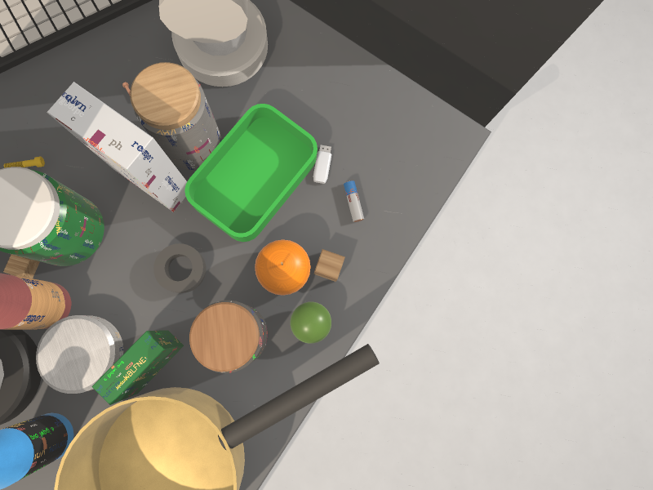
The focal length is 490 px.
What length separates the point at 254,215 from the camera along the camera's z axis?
23.91 inches

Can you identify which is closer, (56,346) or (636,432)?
(56,346)

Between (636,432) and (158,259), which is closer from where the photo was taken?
(158,259)

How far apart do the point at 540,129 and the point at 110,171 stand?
135.8cm

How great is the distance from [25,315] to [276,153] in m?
0.329

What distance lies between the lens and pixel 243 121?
0.597 meters

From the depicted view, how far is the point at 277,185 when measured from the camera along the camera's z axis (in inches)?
24.22

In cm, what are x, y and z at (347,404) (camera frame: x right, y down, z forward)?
(5.8, 44.8, 137.7)

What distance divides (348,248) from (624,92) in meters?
1.439

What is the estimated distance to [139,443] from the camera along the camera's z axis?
556 millimetres

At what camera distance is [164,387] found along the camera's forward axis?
571 millimetres

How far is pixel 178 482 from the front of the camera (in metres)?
0.551

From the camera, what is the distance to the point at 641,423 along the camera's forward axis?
1415 millimetres

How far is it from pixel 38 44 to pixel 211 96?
223 millimetres

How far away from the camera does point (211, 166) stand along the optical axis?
23.67 inches

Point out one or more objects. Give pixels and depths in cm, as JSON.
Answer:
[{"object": "box", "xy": [137, 366], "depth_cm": 49.0}, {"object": "jar", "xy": [46, 219], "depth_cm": 47.3}, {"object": "ball", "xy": [310, 322], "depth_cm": 54.5}]

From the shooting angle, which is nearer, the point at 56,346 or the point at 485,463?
the point at 56,346

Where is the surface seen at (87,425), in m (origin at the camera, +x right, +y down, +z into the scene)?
(-0.229, 0.173, 0.471)
